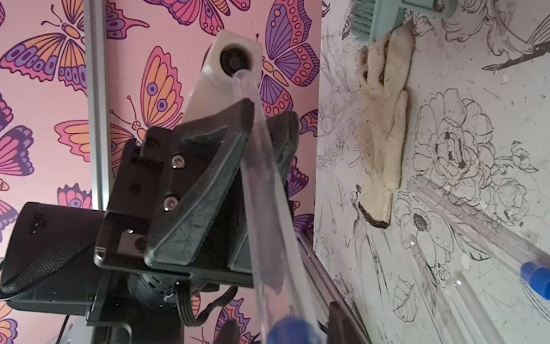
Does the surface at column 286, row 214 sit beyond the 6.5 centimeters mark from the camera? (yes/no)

Yes.

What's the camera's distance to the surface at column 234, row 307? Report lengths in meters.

0.848 meters.

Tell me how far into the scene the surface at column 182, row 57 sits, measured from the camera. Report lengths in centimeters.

69.4 centimeters.

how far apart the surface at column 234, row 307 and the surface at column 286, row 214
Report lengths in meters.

0.769 meters.

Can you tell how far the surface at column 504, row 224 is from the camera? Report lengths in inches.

10.9 inches.

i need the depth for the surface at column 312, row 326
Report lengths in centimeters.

9.7 centimeters.

